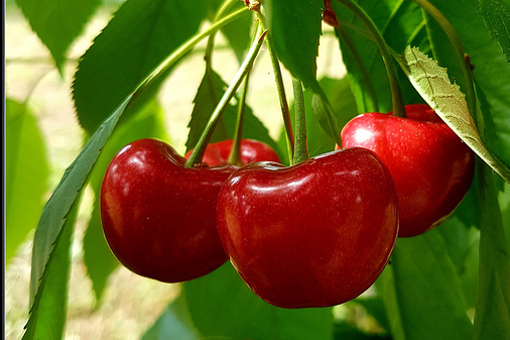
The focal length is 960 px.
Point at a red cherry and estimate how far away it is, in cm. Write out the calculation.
Pixel: (309, 226)
Edge pixels: (223, 242), (396, 210)
Size in pixels = √((396 - 223)² + (242 - 210)²) = 176 px
Real size ≈ 2.5 cm
Depth = focal length × real size / size in pixels = 960 × 2.5 / 176 = 13.6 cm
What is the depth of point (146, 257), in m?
0.151
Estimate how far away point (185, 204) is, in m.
0.151
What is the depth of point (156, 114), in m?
0.253
